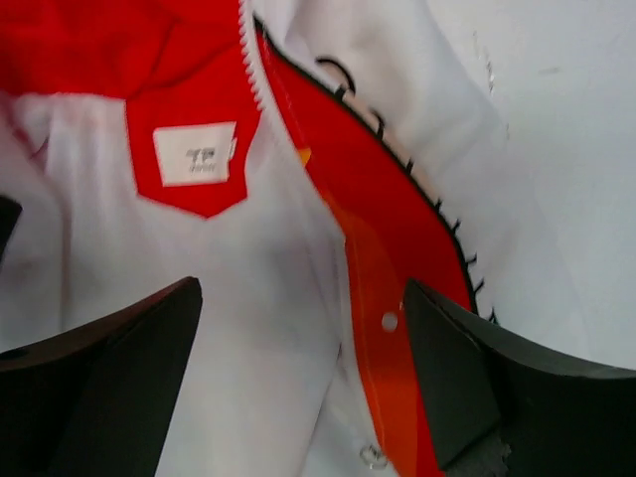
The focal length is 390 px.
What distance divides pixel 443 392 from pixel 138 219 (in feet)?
0.76

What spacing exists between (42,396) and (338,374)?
0.769 ft

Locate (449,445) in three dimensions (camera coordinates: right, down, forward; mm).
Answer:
(35, 53, 102)

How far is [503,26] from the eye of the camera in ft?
0.71

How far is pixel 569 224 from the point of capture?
0.24 m

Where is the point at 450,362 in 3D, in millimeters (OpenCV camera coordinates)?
(35, 31, 102)

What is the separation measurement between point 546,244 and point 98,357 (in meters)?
0.25

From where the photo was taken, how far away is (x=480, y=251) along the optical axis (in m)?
0.25

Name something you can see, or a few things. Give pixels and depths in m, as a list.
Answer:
- neck label (196, 155): 0.240 m

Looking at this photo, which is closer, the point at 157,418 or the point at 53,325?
the point at 157,418

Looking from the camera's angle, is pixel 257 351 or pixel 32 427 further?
pixel 257 351

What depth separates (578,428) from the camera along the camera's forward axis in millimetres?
54

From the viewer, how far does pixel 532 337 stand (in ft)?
0.85

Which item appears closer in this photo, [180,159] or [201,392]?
[180,159]

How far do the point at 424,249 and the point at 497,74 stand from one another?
113 millimetres

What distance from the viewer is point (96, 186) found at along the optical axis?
0.844 ft

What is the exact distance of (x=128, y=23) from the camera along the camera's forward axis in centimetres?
20.7

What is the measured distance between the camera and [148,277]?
10.88 inches
